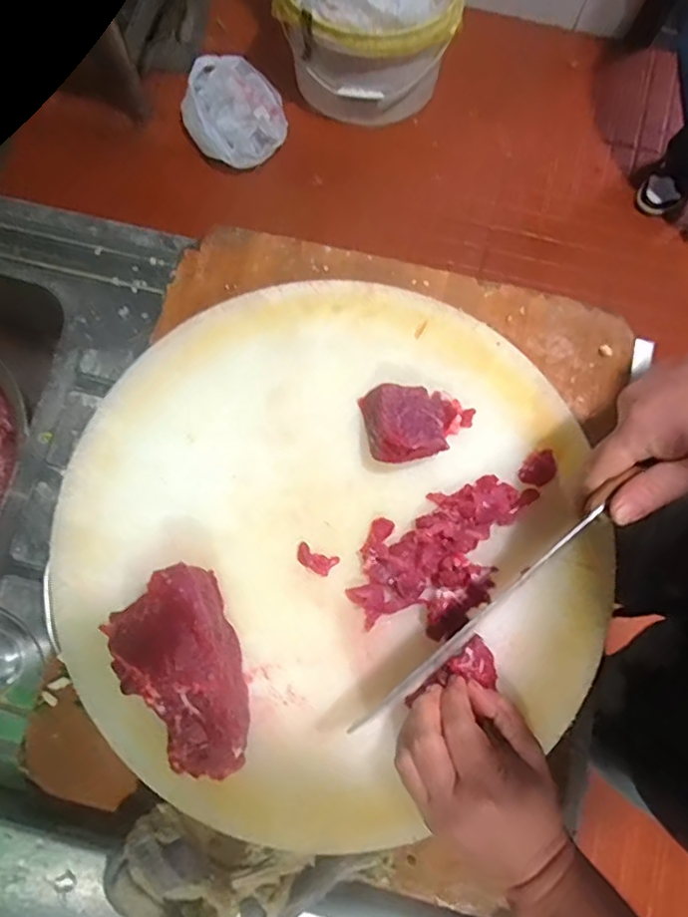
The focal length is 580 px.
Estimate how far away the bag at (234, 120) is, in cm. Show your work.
Opposite edges: (234, 54), (234, 169)
Real size: about 27.5 cm
Size in pixels = 169 - 54 = 115 px
Distance = focal length * real size / size in pixels = 580 * 27.5 / 115 = 138.7 cm
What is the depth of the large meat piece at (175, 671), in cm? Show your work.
Opposite edges: (152, 575), (226, 778)
Real size: about 14.5 cm
Size in pixels = sqrt((226 - 152)^2 + (778 - 575)^2) = 216 px
Distance = focal length * real size / size in pixels = 580 * 14.5 / 216 = 38.9 cm
